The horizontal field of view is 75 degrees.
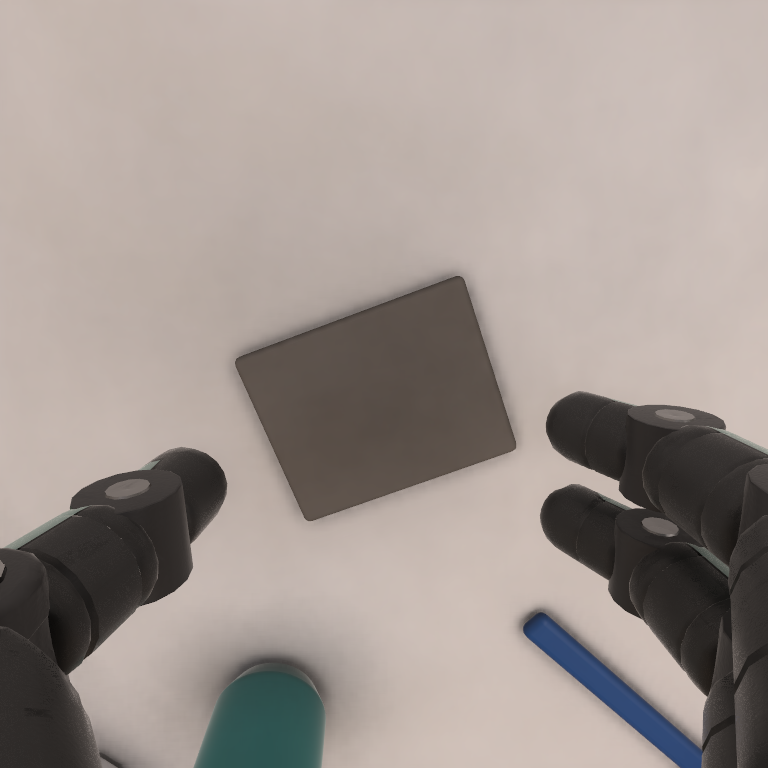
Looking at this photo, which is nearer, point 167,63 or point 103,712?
point 167,63

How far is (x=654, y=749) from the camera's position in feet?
0.876

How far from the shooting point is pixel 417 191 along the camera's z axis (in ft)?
0.635

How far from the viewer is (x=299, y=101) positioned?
18.5 cm

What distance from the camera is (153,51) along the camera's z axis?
179mm

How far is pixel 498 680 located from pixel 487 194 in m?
0.233

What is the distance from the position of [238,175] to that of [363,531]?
0.160 meters

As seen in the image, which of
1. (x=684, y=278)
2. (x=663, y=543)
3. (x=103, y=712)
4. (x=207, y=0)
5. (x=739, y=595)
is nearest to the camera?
(x=739, y=595)

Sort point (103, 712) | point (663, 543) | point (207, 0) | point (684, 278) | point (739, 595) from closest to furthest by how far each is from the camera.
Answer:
point (739, 595) → point (663, 543) → point (207, 0) → point (684, 278) → point (103, 712)

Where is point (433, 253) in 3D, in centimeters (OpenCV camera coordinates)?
(2.0, -5.2, 20.0)

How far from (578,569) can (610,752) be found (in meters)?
0.116

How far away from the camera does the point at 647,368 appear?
214 millimetres

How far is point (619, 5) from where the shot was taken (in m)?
0.180

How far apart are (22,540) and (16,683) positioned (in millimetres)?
42

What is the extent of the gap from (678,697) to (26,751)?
30.6cm

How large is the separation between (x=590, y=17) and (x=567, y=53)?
0.014 metres

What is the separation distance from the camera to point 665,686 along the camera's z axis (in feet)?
0.842

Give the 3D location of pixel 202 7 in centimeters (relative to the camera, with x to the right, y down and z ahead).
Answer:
(-6.4, -13.4, 17.6)

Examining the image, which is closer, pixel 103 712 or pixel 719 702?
pixel 719 702

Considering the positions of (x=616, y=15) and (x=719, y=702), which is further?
(x=616, y=15)

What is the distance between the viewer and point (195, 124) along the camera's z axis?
7.30 inches

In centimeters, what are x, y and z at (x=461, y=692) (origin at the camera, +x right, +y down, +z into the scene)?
(4.0, 15.8, 25.4)

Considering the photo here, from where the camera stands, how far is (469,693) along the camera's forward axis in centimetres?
25.4
